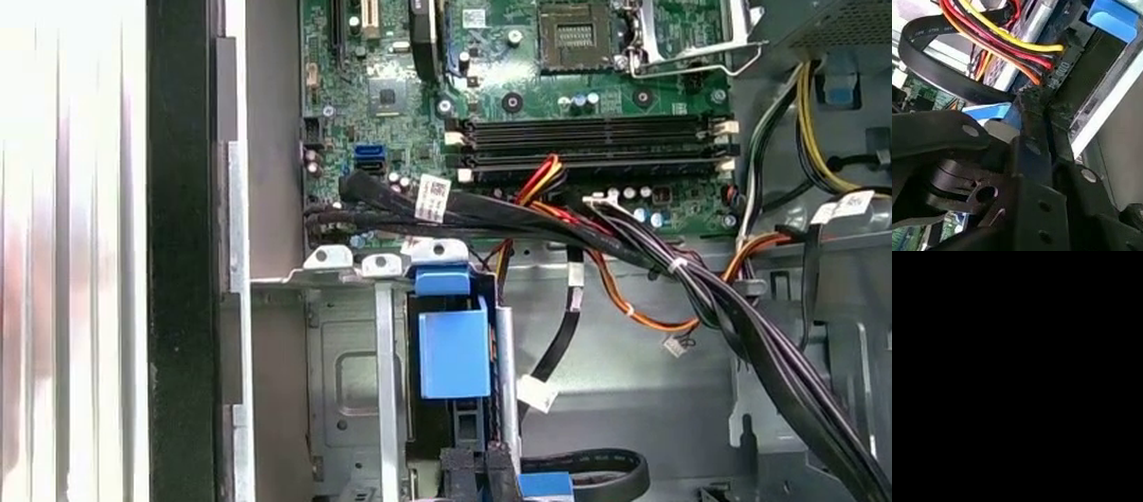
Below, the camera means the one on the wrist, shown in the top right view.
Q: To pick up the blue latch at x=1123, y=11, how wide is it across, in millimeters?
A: Around 10 mm.
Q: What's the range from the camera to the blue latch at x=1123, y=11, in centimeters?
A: Around 13.7 cm.
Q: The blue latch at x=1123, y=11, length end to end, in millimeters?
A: Around 18 mm.
